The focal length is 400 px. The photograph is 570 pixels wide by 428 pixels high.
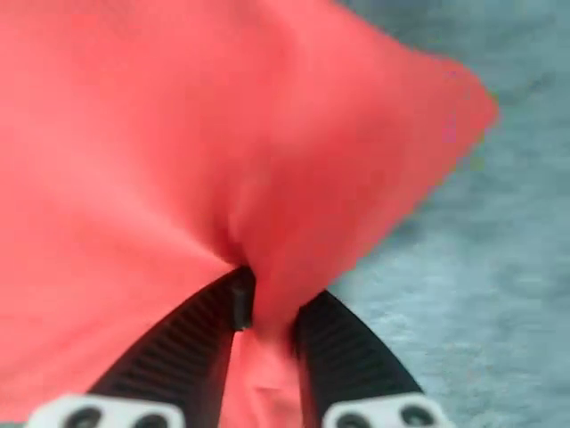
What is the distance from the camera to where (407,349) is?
0.148m

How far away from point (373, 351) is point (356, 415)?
22mm

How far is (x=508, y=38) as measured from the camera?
0.282 feet

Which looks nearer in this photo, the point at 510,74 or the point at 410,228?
the point at 510,74

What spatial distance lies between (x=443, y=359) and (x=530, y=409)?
0.055 m

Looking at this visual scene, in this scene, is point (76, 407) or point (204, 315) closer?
point (76, 407)

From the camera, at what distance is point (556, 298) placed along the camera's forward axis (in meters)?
0.131

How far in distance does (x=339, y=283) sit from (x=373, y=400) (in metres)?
0.049

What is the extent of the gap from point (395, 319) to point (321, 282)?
33mm

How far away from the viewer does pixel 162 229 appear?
0.428 ft

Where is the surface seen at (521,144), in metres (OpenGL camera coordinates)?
(0.057, 0.017, -0.100)

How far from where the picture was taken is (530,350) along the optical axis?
147 mm

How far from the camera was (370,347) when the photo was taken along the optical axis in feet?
0.313

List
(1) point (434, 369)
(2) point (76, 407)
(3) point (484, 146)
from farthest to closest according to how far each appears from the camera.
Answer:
(1) point (434, 369) → (3) point (484, 146) → (2) point (76, 407)

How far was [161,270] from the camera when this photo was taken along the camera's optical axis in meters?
0.136

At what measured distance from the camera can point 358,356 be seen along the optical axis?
93mm

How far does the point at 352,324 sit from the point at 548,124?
0.225ft

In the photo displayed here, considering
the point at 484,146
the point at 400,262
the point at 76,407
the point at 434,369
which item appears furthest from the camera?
the point at 434,369

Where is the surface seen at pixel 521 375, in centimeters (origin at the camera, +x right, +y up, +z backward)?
(8.8, -6.3, -15.6)

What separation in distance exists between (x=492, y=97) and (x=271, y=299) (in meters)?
0.083

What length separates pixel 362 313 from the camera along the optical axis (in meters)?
0.137

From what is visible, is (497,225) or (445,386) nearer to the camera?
(497,225)

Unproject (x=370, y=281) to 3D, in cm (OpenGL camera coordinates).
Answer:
(2.4, -2.1, -12.6)
